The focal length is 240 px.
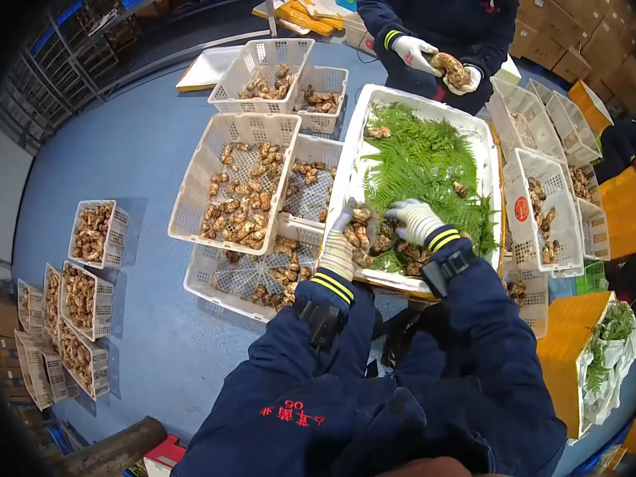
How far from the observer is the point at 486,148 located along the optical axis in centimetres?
58.8

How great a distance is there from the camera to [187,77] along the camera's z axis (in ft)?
4.05

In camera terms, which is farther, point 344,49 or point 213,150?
point 344,49

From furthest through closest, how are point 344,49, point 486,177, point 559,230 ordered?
point 344,49 → point 559,230 → point 486,177

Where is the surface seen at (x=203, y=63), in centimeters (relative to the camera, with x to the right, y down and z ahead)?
(-86.2, -124.1, 126.8)

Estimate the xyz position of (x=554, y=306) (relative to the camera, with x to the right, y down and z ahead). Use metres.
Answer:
(1.229, 0.373, 0.782)

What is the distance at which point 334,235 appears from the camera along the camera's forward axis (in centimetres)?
44.7

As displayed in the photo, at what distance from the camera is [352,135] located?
602 millimetres

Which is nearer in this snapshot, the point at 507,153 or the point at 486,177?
the point at 486,177

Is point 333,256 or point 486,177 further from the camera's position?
point 486,177

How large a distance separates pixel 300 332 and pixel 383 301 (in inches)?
25.31

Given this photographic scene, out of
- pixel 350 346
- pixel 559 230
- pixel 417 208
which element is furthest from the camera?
pixel 559 230

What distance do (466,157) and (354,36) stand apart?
132.7 centimetres

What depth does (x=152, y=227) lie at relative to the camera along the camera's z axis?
1.07 metres

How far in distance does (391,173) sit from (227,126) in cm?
69.3

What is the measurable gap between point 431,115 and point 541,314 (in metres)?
1.00

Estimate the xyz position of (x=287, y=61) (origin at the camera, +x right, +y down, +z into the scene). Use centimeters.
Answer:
(-18.5, -92.5, 102.8)

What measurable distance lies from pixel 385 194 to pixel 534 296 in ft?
2.90

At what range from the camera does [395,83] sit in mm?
697

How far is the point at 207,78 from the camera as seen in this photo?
1.20m

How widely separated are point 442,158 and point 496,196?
19.8cm

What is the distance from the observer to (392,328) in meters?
0.94

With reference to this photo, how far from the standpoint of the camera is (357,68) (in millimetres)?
1299
